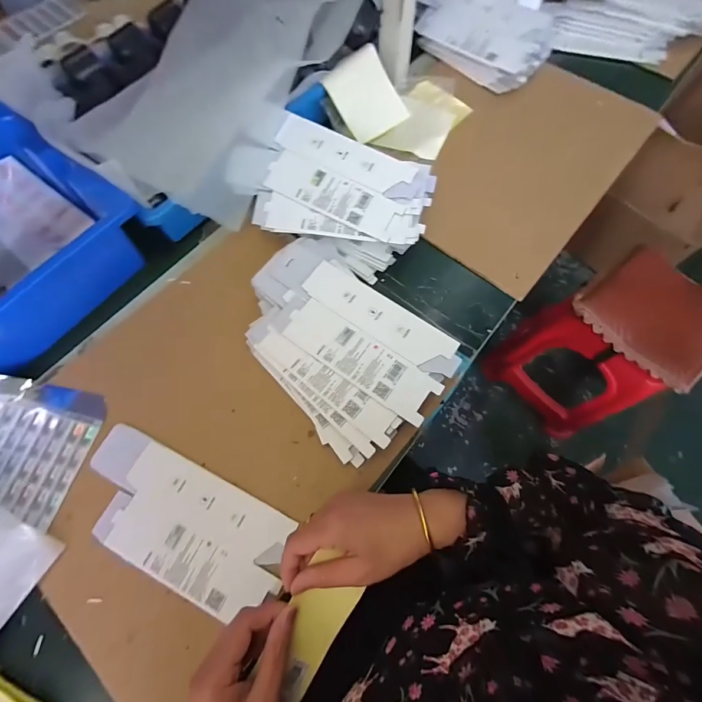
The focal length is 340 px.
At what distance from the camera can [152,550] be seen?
0.387 meters

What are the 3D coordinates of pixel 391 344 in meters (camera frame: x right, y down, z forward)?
(0.051, -0.008, 0.424)

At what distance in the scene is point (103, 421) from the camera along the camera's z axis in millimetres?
446

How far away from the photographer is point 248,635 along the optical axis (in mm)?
289

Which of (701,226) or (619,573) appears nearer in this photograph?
(619,573)

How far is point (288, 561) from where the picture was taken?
30.5cm

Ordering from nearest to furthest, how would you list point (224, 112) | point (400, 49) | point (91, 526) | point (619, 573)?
point (619, 573) < point (91, 526) < point (224, 112) < point (400, 49)

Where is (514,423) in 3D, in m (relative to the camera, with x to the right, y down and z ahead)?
(0.554, 0.247, 1.151)

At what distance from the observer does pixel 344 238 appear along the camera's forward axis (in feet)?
1.605

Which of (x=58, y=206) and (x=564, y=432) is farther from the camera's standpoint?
(x=564, y=432)

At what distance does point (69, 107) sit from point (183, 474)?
54.5cm

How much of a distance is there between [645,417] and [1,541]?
5.675 ft

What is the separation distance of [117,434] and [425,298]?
1.502 feet

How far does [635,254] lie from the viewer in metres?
0.824

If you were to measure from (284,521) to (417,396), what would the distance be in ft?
0.704

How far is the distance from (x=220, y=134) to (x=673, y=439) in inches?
64.51

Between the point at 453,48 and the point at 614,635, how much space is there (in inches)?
34.06

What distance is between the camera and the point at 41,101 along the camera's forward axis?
471 millimetres

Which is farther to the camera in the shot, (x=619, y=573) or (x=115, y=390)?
(x=115, y=390)

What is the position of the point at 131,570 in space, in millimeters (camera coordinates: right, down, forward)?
(-247, 247, 381)

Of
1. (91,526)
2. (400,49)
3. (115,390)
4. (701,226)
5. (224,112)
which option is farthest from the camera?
(701,226)

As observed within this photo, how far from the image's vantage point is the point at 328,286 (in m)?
0.456

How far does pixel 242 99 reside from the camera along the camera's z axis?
50.2 centimetres
